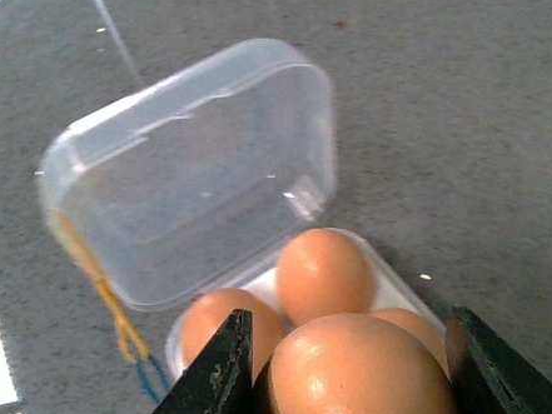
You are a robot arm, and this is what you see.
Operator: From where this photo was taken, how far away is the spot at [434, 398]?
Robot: 8.1 cm
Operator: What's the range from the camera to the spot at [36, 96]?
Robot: 41.6 cm
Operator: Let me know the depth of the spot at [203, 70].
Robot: 15.5 cm
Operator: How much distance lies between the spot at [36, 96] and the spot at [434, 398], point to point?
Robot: 42.0 cm
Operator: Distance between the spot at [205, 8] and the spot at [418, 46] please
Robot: 20.5 cm
